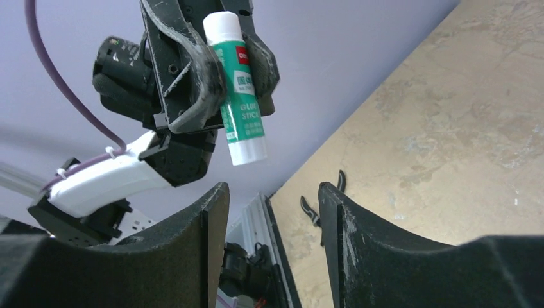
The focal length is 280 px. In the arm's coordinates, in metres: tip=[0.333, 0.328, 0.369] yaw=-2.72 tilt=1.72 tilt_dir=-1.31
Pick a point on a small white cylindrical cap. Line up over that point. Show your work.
Small white cylindrical cap: at (221, 22)
Spot straight below the gripper: below the picture
Gap right in the picture ≈ 0.043 m
Gap up in the picture ≈ 0.039 m
Picture right, in the arm's axes = (cos(yaw), sin(yaw)) = (cos(-2.72), sin(-2.72)) = (-0.912, -0.409)
Picture up, in the arm's axes = (-sin(yaw), cos(yaw)) = (0.409, -0.912)
Move = gap right × picture right + gap up × picture up = 0.043 × (-0.912, -0.409) + 0.039 × (0.409, -0.912) = (-0.023, -0.053) m
New position = tip + move = (0.333, 0.328) + (-0.023, -0.053) = (0.310, 0.275) m
Distance to move = √((-0.023)² + (-0.053)²) = 0.058 m
Already lined up (within 0.02 m)? 0.058 ≥ 0.02, so no
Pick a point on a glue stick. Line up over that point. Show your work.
Glue stick: at (240, 112)
Spot straight below the gripper: below the picture
Gap right in the picture ≈ 0.025 m
Gap up in the picture ≈ 0.011 m
Picture right, in the arm's axes = (cos(yaw), sin(yaw)) = (cos(-2.72), sin(-2.72)) = (-0.912, -0.409)
Picture up, in the arm's axes = (-sin(yaw), cos(yaw)) = (0.409, -0.912)
Move = gap right × picture right + gap up × picture up = 0.025 × (-0.912, -0.409) + 0.011 × (0.409, -0.912) = (-0.018, -0.020) m
New position = tip + move = (0.333, 0.328) + (-0.018, -0.020) = (0.315, 0.308) m
Distance to move = √((-0.018)² + (-0.020)²) = 0.027 m
Already lined up (within 0.02 m)? 0.027 ≥ 0.02, so no
